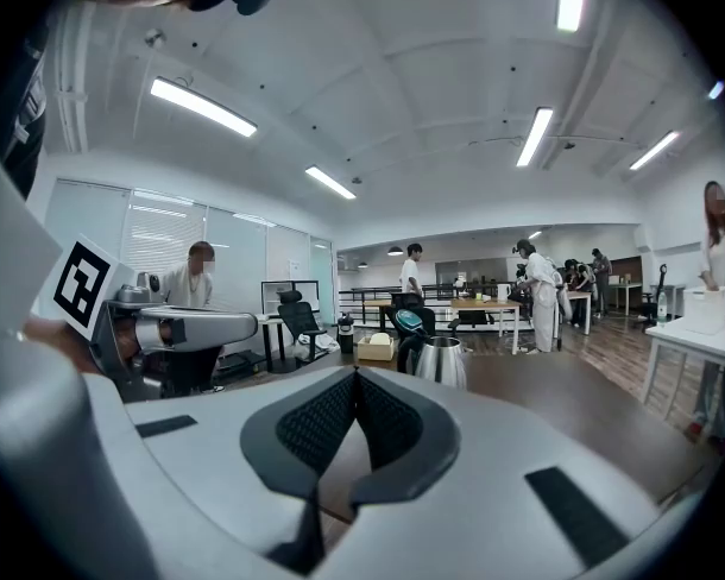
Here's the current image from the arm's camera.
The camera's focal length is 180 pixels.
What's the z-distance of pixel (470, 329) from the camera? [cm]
From where the picture was taken, pixel (470, 329) is about 350.0 cm away.
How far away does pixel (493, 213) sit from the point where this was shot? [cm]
Along the camera's viewing axis, pixel (493, 213) is 310.6 cm out.
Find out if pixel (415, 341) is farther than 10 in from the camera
Yes
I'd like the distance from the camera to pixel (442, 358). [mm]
The range from the camera to pixel (442, 358) is 387 mm.
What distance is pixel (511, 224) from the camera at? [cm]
Seen from the camera, pixel (511, 224) lies at a depth of 294.4 cm.
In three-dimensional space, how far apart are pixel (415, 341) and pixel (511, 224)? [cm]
The real-world distance between pixel (415, 341) and pixel (511, 224) is approximately 411.7 cm.
